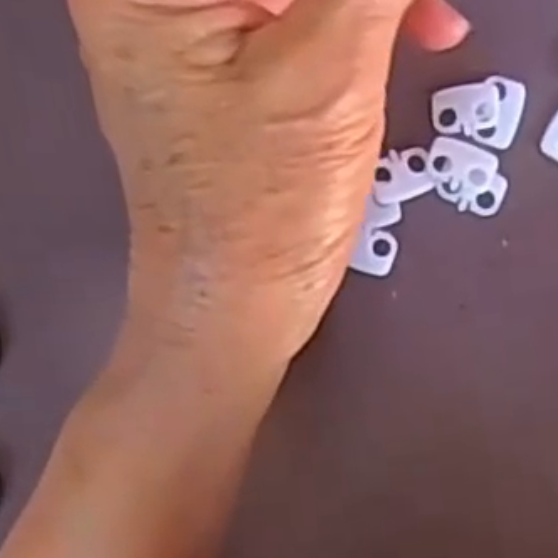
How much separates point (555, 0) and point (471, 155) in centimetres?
4.8

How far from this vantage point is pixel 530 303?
0.890 feet

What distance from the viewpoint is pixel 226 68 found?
20.4 cm

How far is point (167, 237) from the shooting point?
20.8cm

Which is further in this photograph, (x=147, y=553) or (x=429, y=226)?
(x=429, y=226)

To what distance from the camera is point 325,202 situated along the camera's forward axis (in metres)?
0.21

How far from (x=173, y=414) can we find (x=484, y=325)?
9.9cm

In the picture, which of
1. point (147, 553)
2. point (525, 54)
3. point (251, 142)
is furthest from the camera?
point (525, 54)

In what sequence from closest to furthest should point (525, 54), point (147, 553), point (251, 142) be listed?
1. point (251, 142)
2. point (147, 553)
3. point (525, 54)

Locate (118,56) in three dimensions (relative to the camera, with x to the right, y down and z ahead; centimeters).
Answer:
(-3.0, -4.3, 20.6)

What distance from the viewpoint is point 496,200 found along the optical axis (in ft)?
0.89

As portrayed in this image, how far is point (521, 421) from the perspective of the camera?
0.896 ft

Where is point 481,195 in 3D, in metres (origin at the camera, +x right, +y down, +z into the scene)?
(0.056, -0.023, 0.270)

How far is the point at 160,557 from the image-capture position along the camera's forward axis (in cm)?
22.5

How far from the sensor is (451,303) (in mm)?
273

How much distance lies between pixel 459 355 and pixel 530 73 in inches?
3.10

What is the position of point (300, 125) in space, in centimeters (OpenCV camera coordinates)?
(0.5, -3.0, 20.0)

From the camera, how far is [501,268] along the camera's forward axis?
10.70 inches

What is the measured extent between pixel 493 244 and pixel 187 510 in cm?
11.2

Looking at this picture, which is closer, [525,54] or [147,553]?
[147,553]

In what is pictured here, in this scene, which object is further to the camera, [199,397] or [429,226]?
[429,226]

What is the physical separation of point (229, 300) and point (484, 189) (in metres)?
0.10
